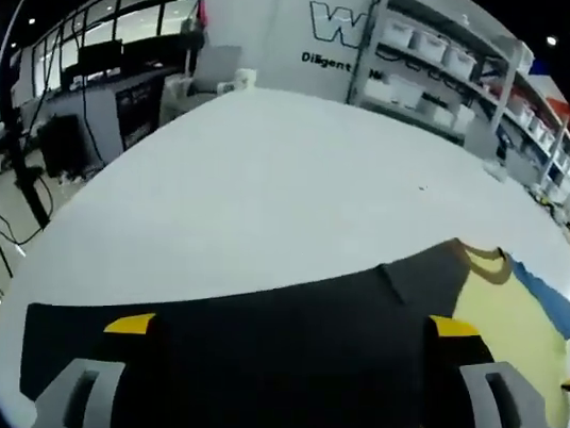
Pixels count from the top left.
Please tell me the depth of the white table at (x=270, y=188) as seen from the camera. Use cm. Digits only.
26.3
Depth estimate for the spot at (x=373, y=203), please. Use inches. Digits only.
10.8
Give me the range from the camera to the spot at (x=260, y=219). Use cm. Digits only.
22.1
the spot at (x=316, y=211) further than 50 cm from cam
No
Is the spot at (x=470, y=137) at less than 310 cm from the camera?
Yes
